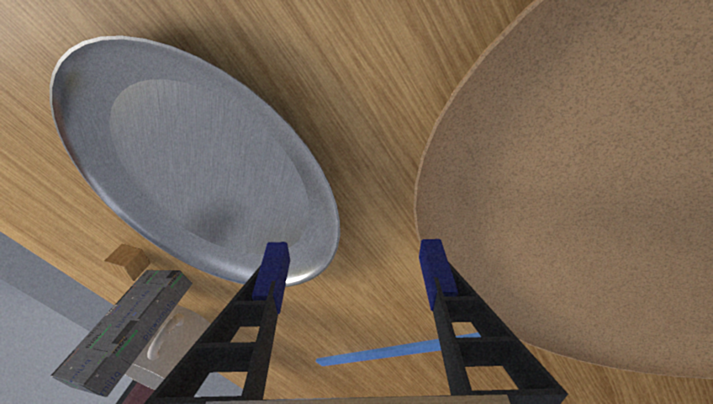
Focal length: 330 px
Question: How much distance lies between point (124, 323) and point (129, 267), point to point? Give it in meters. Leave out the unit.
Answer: 0.055

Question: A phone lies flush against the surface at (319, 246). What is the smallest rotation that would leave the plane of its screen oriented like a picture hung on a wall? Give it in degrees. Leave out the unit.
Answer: 64

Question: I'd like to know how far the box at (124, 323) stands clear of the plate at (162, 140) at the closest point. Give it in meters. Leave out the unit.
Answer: 0.066

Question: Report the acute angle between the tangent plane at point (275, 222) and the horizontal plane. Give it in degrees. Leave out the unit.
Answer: 0

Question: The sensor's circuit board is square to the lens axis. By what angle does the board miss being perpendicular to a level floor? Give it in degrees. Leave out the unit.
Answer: 45

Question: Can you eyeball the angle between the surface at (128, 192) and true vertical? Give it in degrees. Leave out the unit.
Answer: 68

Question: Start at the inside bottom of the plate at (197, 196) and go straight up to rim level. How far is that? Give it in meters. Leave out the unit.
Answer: 0.015

